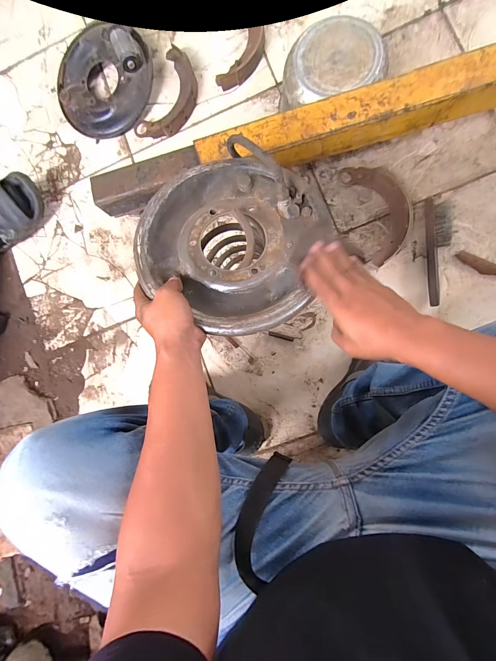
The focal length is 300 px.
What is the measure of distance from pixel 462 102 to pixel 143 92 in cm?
69.0

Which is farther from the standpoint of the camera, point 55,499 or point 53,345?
point 53,345

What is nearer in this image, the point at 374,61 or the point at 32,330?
the point at 374,61

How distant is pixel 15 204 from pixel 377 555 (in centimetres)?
96.0

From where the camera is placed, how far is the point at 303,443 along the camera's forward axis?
68.3 centimetres

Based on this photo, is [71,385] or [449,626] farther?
[71,385]

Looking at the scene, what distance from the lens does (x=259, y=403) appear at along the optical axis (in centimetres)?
69.8

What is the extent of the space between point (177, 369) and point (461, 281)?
2.098 ft

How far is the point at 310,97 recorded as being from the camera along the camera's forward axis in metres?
0.594

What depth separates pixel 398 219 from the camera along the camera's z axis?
655 millimetres

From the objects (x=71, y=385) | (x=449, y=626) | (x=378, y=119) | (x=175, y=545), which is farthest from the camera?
(x=71, y=385)

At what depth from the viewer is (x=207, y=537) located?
26.3 centimetres

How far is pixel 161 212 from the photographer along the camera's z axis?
0.437 meters

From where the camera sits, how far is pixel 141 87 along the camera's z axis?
73.5 centimetres

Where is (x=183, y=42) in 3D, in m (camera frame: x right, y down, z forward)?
(-0.160, -0.718, 0.755)

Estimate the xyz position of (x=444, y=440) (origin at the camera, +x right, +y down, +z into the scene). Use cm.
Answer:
(20.8, 11.6, 32.0)

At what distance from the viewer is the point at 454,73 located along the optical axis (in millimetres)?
509

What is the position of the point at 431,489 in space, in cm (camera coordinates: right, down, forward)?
(18.7, 16.1, 30.8)

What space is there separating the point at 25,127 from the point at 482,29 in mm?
1123

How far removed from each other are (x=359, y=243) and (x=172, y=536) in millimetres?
655

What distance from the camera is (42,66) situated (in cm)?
81.5

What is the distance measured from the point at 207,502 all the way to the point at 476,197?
0.786 meters

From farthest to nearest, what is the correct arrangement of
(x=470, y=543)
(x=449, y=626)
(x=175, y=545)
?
(x=470, y=543), (x=175, y=545), (x=449, y=626)
